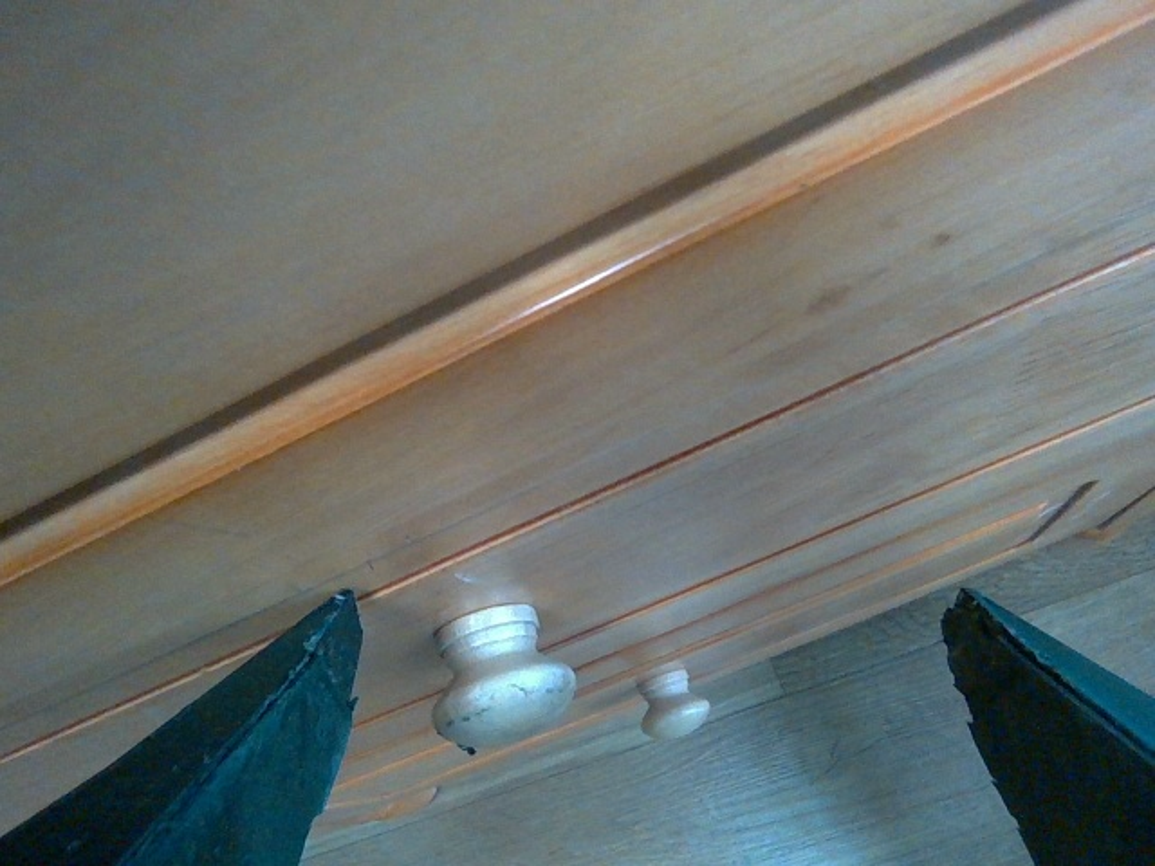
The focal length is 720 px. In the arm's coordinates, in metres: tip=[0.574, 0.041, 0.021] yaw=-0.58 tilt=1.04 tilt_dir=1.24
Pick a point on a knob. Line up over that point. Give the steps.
Knob: pixel (498, 672)
Going straight down, the gripper lands at: (831, 752)
Error right in the picture ≈ -0.025 m
Error up in the picture ≈ -0.007 m, after correcting for the viewing angle (in raw pixels, the point is above the landing spot)
Picture right, in the arm's axes = (cos(yaw), sin(yaw)) = (cos(-0.58), sin(-0.58)) = (0.836, -0.548)
Picture up, in the arm's axes = (-sin(yaw), cos(yaw)) = (0.548, 0.836)
Move = error right * picture right + error up * picture up = -0.025 * (0.836, -0.548) + (-0.007) * (0.548, 0.836) = (-0.025, 0.008) m
Target = tip + move = (0.574, 0.041) + (-0.025, 0.008) = (0.549, 0.049) m
Length of the move = sqrt((-0.025)^2 + 0.008^2) = 0.026 m
Lined up before moving (within 0.02 m)? 0.026 >= 0.02, so no
